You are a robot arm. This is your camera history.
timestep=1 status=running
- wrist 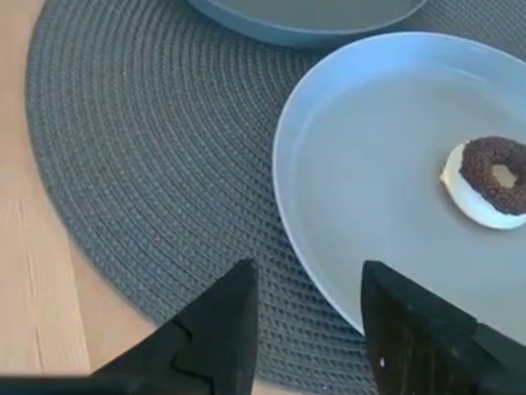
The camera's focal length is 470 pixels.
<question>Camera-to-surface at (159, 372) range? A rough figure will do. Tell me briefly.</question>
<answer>Around 60 mm.</answer>
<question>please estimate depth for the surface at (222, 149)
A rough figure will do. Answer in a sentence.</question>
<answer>The depth is 244 mm.</answer>
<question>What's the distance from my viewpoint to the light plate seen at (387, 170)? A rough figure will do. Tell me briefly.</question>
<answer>Approximately 249 mm.</answer>
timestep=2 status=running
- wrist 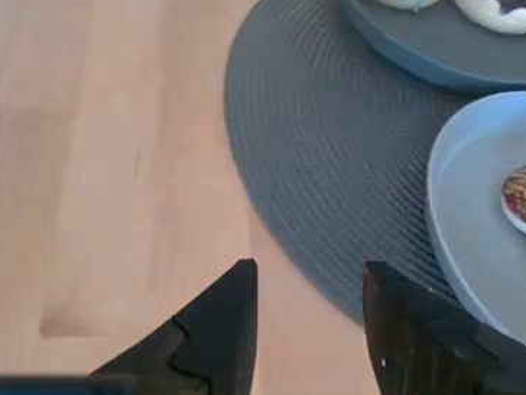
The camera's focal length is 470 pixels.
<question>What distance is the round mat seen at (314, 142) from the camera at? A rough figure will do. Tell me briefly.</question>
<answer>280 mm, roughly.</answer>
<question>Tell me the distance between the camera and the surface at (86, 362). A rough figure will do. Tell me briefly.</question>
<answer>195 mm.</answer>
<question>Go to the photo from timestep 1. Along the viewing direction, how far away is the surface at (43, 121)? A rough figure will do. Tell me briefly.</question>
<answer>239 mm.</answer>
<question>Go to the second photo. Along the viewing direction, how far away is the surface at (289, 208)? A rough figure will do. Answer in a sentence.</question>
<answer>It's 251 mm away.</answer>
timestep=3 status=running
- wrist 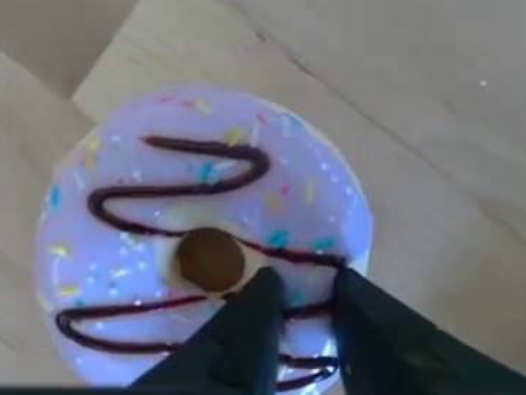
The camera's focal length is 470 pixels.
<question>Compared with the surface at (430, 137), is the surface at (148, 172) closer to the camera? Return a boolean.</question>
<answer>true</answer>
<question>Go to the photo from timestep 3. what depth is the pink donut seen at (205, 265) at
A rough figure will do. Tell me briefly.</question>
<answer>Around 104 mm.</answer>
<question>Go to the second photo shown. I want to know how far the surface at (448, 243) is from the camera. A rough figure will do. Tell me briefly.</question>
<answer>246 mm.</answer>
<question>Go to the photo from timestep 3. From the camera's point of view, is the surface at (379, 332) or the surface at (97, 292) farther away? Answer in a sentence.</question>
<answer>The surface at (97, 292) is further away.</answer>
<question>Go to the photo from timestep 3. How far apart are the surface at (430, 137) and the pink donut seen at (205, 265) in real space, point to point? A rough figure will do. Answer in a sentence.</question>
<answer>They're about 70 mm apart.</answer>
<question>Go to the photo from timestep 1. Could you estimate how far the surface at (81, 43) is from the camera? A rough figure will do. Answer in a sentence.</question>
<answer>That's 264 mm.</answer>
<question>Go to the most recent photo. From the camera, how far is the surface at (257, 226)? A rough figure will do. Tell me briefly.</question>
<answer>Close to 98 mm.</answer>
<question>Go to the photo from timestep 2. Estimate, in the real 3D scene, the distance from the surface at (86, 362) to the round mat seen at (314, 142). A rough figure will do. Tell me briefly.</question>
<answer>approx 169 mm</answer>
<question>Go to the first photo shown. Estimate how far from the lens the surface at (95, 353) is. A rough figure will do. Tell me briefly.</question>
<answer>Maybe 191 mm.</answer>
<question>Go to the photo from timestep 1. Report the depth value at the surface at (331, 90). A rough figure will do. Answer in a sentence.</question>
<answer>I'd estimate 260 mm.</answer>
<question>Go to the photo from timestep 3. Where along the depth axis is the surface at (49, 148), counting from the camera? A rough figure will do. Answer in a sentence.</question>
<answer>It's roughly 129 mm from the lens.</answer>
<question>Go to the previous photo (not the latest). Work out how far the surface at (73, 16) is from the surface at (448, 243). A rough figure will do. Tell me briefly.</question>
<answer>Approximately 272 mm.</answer>
